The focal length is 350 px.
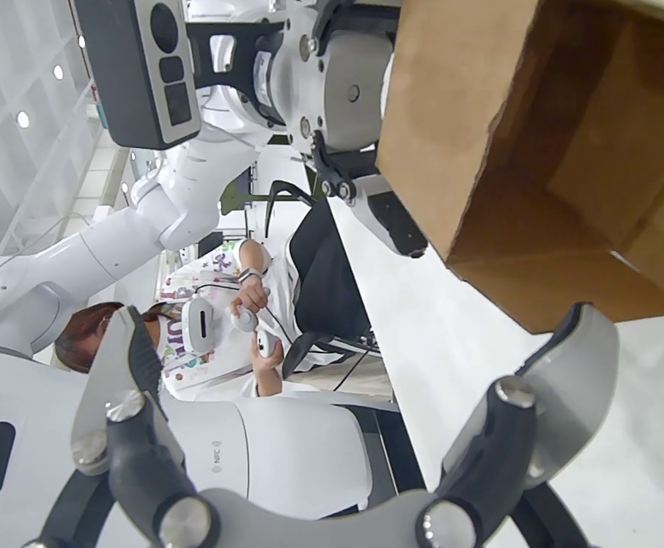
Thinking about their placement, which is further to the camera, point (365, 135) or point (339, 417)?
point (339, 417)

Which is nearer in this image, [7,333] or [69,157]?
[7,333]

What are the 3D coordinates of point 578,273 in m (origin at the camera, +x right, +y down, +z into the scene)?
(0.093, 0.000, 0.127)

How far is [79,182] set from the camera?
229.22 inches

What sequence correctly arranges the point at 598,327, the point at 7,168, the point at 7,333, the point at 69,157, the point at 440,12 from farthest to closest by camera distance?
the point at 69,157
the point at 7,168
the point at 7,333
the point at 440,12
the point at 598,327

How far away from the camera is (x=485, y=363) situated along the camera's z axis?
0.232 metres

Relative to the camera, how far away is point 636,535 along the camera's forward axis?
133mm

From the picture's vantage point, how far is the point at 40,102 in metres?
5.075

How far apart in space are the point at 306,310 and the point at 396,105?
739 millimetres

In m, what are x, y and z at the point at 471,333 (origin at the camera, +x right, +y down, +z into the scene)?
(0.098, 0.042, 0.245)

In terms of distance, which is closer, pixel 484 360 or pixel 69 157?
pixel 484 360

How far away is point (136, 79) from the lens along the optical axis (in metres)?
0.140

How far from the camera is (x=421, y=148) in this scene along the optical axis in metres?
0.125

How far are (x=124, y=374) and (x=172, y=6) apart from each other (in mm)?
148

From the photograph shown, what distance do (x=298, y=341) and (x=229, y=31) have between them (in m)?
0.678

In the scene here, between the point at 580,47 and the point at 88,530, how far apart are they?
0.757 feet

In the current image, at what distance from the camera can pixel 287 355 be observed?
0.876 metres

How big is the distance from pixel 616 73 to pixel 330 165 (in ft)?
0.432

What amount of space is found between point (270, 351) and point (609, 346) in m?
0.911

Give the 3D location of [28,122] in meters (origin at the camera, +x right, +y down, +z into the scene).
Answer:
(-4.437, -2.219, 4.877)

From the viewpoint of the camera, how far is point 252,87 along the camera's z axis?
0.734 feet

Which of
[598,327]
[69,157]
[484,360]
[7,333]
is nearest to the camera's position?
[598,327]

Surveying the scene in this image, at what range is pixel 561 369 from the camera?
0.074 m
